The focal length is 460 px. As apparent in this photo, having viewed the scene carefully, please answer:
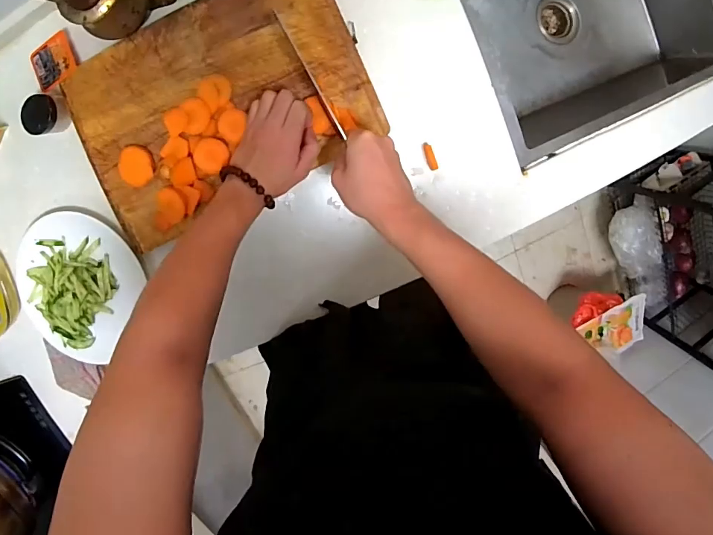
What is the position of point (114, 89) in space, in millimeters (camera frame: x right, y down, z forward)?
(-325, -219, 512)

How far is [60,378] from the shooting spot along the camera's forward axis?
26.10 inches

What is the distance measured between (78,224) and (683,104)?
40.59 inches

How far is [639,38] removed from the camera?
792mm

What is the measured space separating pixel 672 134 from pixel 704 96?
127mm

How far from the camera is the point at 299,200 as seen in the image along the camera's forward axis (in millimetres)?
671

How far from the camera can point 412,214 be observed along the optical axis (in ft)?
1.471

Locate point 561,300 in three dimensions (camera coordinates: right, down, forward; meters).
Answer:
(0.802, 0.151, 1.686)

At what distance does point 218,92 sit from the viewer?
1.738 feet

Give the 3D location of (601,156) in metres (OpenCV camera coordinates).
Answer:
(0.400, -0.169, 0.656)

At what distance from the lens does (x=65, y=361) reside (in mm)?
657

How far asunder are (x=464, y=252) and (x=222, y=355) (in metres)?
0.425

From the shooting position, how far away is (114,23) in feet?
1.448

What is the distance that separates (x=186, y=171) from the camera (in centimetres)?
55.0

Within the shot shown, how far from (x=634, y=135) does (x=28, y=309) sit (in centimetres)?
105.2

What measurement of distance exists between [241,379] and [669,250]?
1.464 meters

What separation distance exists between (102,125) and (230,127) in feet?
0.604

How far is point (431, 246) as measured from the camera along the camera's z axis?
0.428m
